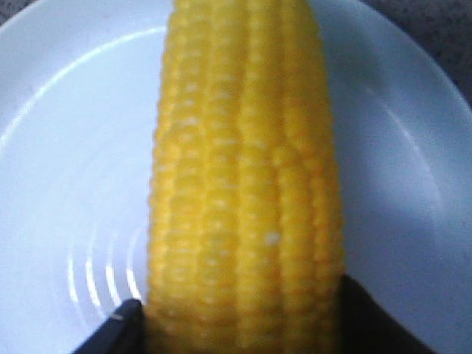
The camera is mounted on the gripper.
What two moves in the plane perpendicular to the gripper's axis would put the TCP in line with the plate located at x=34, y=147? Left by 7.1 cm, then up by 2.8 cm
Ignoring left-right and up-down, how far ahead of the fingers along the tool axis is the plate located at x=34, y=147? About 6.3 cm
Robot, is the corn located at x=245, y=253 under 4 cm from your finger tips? Yes
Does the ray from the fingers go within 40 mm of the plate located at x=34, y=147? No
